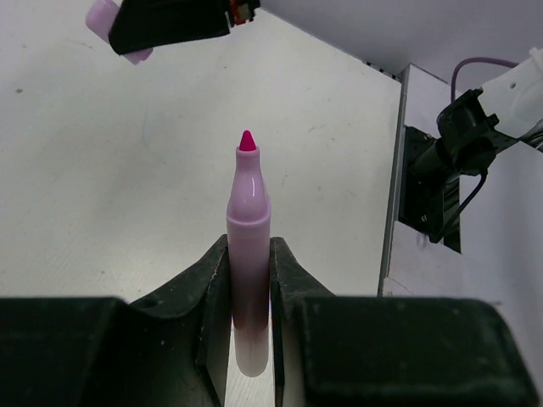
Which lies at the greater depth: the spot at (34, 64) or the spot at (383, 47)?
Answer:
Looks like the spot at (383, 47).
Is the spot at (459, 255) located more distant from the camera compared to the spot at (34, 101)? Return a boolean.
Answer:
true
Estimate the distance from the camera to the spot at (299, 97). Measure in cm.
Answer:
About 52.9cm from the camera.
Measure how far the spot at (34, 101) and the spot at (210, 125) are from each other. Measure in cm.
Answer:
Estimated: 20.3cm.
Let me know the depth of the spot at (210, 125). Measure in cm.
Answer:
44.4cm.
